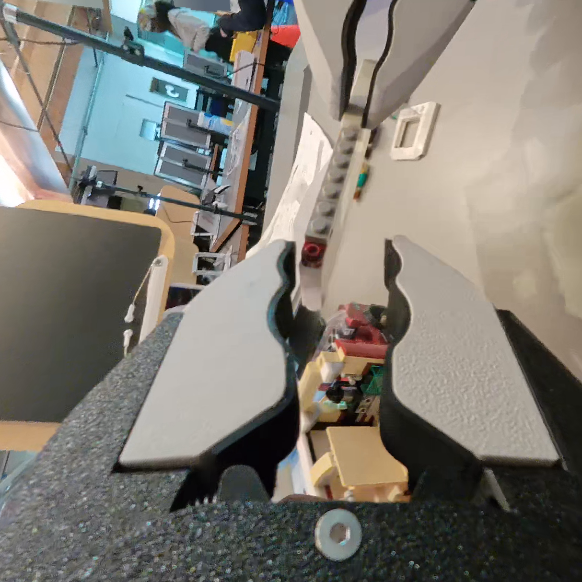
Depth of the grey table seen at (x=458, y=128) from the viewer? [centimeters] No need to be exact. 23
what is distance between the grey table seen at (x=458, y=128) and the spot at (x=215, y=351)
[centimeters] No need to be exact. 23
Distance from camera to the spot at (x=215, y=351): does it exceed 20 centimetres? no
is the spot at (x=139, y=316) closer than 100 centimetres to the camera yes
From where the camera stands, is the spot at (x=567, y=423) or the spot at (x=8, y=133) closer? spot at (x=567, y=423)
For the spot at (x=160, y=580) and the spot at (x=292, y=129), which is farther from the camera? spot at (x=292, y=129)
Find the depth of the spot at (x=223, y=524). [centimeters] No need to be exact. 5
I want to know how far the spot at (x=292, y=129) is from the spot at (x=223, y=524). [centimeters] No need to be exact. 67
